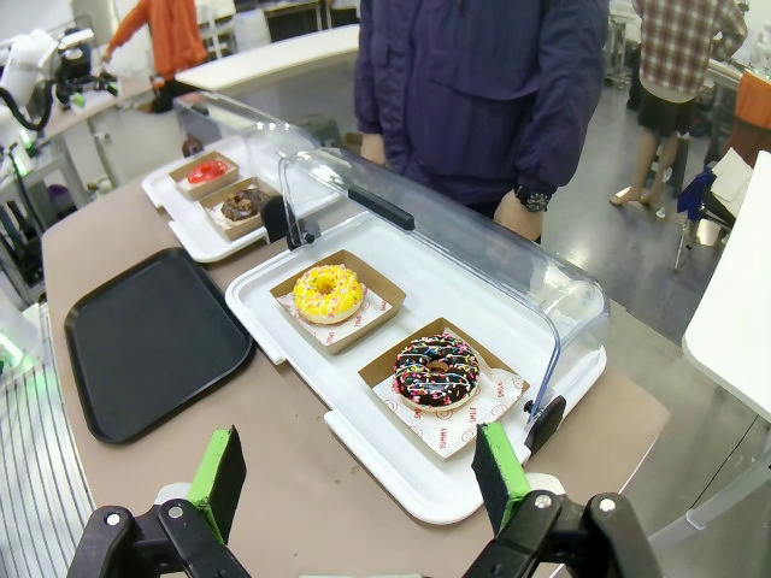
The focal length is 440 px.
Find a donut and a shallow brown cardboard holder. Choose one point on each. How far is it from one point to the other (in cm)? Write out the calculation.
Donut: at (437, 367), depth ≈ 45.9 cm
Shallow brown cardboard holder: at (199, 192), depth ≈ 83.1 cm
Offset across the image ≈ 53.2 cm
Depth offset = 83.1 - 45.9 = 37.2 cm
Straight-line distance = √(offset across the image² + depth offset²) = √(53.2² + 37.2²) = 64.9 cm
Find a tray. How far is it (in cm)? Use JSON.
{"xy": [153, 337], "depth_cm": 57.6}
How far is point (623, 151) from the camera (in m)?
2.821
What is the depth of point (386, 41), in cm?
68.3
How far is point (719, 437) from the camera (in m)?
1.197
